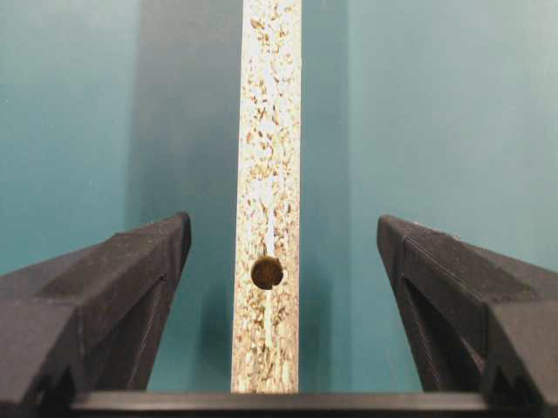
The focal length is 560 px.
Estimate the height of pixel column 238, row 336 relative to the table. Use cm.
5.2

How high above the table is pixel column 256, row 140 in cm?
5.0

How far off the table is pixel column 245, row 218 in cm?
5.1

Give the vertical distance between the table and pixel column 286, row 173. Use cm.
5.1

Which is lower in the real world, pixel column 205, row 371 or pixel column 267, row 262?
pixel column 205, row 371

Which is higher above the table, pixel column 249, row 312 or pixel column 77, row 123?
pixel column 249, row 312

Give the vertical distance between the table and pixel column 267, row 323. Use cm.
5.2

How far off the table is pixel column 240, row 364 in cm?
5.3

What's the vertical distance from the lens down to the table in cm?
18.3

